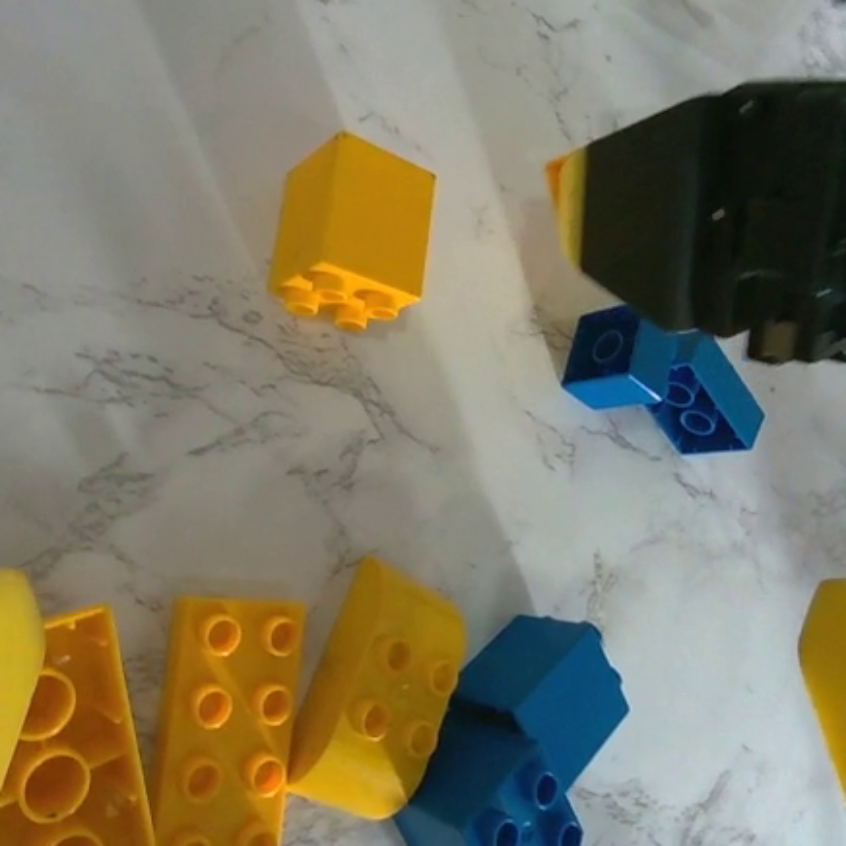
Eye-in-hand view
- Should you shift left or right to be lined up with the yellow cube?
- Left.
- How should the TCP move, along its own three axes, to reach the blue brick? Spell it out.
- Right: three centimetres, down: eleven centimetres, forward: six centimetres.
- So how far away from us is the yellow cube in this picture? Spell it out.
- Twenty centimetres.
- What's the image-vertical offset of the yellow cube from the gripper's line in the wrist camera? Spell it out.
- Up: one centimetre.
